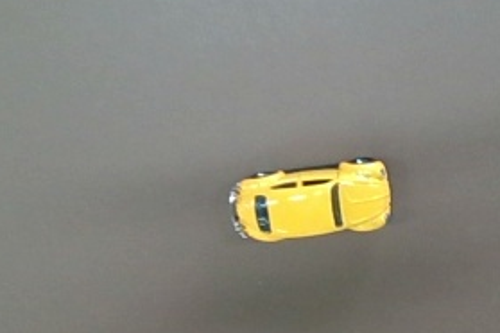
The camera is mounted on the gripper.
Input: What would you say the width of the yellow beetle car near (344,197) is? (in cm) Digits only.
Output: 4.5
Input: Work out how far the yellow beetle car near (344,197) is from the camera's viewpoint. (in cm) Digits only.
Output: 46.4
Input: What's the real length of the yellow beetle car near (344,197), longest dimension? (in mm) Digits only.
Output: 107
